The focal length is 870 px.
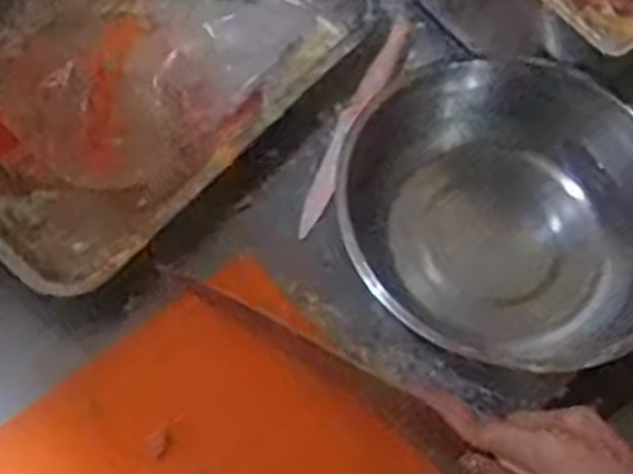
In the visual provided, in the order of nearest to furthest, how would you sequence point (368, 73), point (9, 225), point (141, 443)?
1. point (141, 443)
2. point (9, 225)
3. point (368, 73)

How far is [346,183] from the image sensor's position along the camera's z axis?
63.9 centimetres

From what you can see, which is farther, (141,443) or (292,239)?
(292,239)

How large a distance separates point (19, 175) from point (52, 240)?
0.063 m

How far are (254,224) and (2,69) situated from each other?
0.858 feet

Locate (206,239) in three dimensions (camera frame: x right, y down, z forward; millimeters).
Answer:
(-86, 2, 676)

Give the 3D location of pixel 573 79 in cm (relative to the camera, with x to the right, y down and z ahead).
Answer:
(19.4, -11.9, 68.5)

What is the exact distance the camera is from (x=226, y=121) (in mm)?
719

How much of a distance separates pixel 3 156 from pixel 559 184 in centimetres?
44.0

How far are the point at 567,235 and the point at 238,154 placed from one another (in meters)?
0.266

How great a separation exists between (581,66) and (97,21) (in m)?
0.413

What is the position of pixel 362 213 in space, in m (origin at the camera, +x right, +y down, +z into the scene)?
(0.033, -0.017, 0.648)

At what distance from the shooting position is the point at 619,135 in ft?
2.238

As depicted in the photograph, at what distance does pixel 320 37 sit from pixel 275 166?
0.139 meters

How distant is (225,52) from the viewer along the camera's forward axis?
717 millimetres

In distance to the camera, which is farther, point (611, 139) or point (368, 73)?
point (368, 73)

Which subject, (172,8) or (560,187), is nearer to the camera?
(560,187)

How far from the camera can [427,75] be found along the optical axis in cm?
66.0

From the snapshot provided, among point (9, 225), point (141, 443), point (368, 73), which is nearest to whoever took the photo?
point (141, 443)

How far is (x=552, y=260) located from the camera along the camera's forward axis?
0.701 metres

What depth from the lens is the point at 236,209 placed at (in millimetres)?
677

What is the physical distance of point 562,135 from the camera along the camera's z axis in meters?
0.699

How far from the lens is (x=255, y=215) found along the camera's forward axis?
2.237 feet
